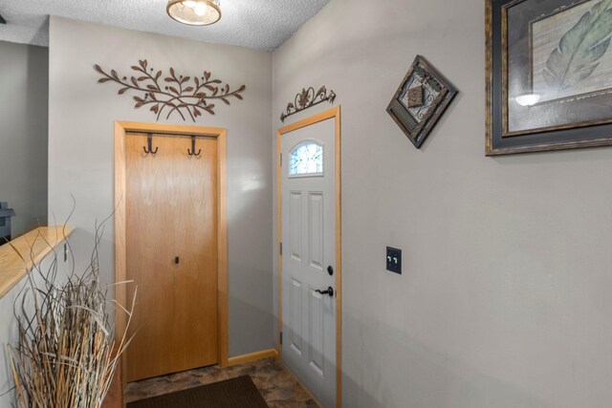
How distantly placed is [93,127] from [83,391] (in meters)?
1.98

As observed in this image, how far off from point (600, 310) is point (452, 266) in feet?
1.73

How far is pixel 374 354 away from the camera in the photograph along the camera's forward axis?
200 centimetres

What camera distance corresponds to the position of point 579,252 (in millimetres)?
1103

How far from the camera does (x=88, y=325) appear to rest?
1350 millimetres

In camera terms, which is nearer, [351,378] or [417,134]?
[417,134]

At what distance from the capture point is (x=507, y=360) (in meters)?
1.31

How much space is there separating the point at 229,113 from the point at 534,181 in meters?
2.42

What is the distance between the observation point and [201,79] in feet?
9.81

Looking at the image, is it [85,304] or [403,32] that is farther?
[403,32]

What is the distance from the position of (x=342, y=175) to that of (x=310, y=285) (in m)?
0.87

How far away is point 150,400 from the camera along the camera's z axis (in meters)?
2.62

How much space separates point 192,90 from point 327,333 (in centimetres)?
210

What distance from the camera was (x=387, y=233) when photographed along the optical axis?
1893mm

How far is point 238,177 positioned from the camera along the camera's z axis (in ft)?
10.3

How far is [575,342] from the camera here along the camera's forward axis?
111 cm

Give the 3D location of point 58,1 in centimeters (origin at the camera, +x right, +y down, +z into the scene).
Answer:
(-157, -129, 237)

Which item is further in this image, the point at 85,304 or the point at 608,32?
the point at 85,304

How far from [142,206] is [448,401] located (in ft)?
7.90

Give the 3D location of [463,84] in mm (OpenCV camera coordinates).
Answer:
(618, -470, 1470)

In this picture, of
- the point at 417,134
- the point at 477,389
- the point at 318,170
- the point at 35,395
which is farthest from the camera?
the point at 318,170

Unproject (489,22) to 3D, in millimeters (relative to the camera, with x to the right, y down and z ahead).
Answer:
(651, -646, 1329)

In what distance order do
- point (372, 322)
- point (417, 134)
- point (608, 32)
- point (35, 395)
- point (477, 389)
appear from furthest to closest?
point (372, 322) → point (417, 134) → point (477, 389) → point (35, 395) → point (608, 32)
